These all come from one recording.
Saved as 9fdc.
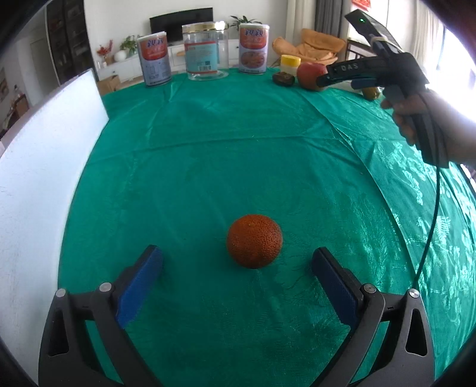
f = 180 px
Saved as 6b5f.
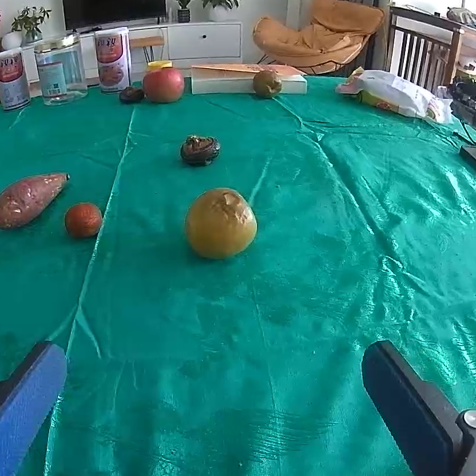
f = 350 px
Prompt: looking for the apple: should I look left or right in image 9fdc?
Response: right

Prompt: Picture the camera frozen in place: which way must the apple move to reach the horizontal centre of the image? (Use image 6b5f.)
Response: right

